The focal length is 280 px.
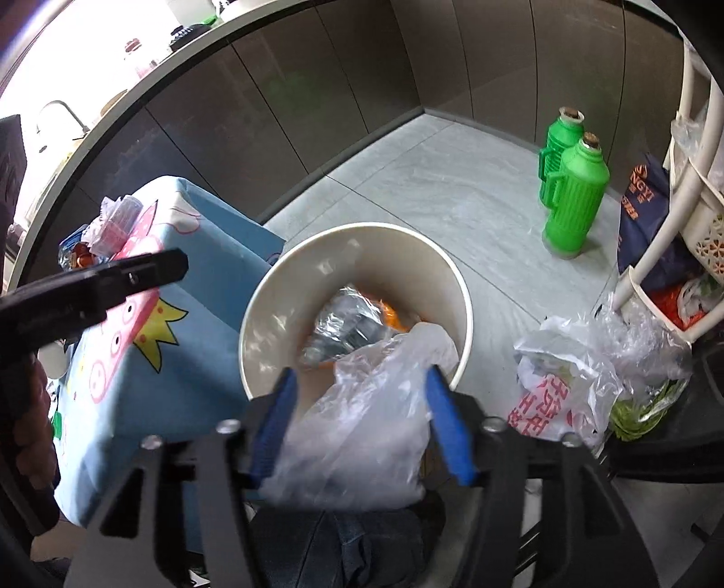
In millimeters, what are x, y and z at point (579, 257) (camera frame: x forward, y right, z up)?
(618, 624, 126)

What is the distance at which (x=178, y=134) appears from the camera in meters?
0.631

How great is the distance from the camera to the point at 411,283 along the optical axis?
0.956 feet

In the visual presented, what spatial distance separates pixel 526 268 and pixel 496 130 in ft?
2.236

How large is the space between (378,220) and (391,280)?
64.5 cm

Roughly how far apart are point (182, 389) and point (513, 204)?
0.940 metres

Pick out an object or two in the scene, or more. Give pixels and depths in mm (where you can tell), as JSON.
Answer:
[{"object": "clear plastic bag", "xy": [362, 425]}, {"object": "cream round bin", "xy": [290, 281], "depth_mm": 271}, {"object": "blue cartoon-pig cloth", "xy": [136, 362], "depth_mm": 152}]

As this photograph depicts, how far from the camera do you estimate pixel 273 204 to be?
1060mm

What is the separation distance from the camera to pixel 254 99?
28.22 inches

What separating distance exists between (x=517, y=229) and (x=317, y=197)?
75.5 centimetres

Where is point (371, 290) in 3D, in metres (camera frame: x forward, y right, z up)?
(0.322, 0.010, 0.013)

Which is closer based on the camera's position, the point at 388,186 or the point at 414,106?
the point at 388,186

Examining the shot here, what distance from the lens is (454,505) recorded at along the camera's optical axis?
474 mm

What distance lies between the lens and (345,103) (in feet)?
3.052

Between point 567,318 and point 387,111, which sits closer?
point 567,318

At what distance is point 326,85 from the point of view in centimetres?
82.6

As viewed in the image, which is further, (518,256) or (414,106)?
(414,106)

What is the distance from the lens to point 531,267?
25.95 inches
